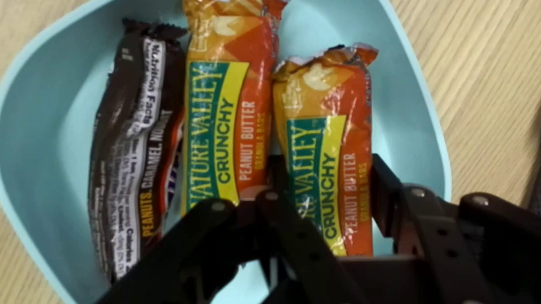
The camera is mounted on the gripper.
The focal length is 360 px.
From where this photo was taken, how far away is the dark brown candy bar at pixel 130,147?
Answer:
The depth is 0.142 m.
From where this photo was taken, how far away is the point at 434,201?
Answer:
The depth is 0.119 m.
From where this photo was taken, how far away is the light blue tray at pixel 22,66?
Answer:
The depth is 0.133 m.
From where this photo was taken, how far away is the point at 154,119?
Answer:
The depth is 0.143 m.
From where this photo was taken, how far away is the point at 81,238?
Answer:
The depth is 0.171 m.
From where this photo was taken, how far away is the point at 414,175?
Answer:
The depth is 0.184 m.
